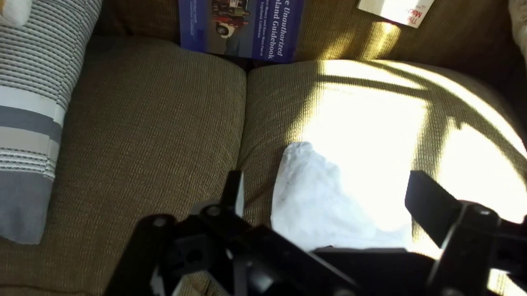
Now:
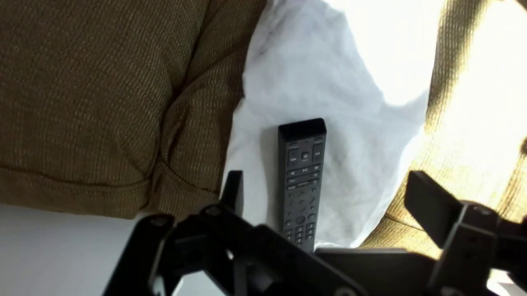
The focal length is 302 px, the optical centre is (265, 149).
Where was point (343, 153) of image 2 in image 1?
hidden
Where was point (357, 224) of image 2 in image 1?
out of view
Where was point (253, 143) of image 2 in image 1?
hidden
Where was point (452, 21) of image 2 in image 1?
[420, 151]
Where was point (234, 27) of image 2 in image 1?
[257, 171]
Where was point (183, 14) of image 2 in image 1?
[220, 166]
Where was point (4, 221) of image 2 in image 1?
out of view
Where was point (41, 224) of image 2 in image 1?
out of view
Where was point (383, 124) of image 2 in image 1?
[377, 242]
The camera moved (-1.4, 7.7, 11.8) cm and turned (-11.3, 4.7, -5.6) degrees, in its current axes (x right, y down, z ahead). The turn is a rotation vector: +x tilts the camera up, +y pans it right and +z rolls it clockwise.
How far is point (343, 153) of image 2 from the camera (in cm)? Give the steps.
In image 1: hidden, so can't triangulate
Depth by eye: about 30.2 cm
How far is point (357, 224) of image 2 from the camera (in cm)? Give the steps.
In image 1: out of view, so can't triangulate
Depth by eye: about 35.1 cm
